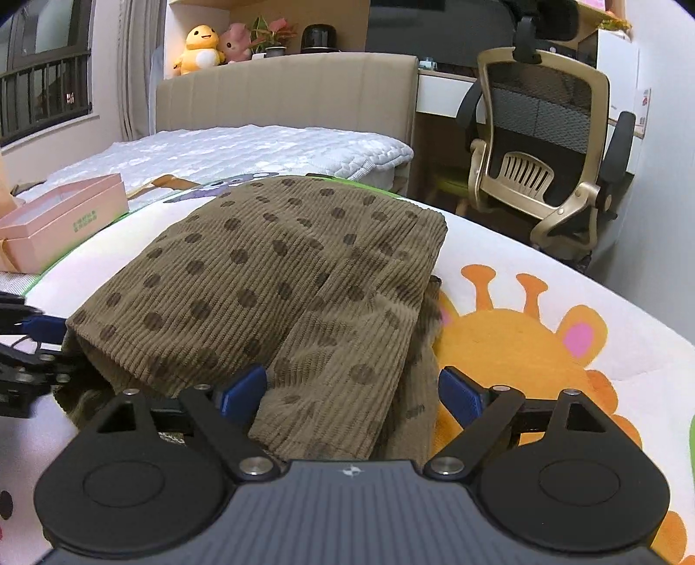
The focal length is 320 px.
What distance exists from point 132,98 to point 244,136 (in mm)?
1783

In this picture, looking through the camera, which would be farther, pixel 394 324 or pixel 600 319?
pixel 600 319

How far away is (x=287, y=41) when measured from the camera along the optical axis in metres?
1.283

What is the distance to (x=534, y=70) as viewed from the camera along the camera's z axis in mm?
649

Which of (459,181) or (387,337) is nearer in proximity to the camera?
(387,337)

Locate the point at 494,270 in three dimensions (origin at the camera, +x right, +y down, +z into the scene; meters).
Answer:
(0.125, -0.020, 0.265)

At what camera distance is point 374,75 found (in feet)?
3.311

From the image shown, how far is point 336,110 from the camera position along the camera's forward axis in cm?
111.4

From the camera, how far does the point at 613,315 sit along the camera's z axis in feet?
0.740

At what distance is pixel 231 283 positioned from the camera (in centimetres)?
15.3

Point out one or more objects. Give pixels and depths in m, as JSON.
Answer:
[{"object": "cartoon animal mat", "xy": [543, 278], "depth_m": 0.257}, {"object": "brown dotted garment", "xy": [278, 283], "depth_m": 0.163}]

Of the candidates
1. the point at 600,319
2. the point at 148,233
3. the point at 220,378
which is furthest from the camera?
the point at 148,233

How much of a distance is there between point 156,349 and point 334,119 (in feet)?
4.017

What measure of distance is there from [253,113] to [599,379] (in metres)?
1.487

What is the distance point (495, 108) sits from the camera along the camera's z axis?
91.7 cm

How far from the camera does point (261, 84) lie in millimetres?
1167

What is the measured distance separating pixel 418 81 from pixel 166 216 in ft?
3.588

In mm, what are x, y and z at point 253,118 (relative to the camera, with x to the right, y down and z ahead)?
(-429, -769, 1245)
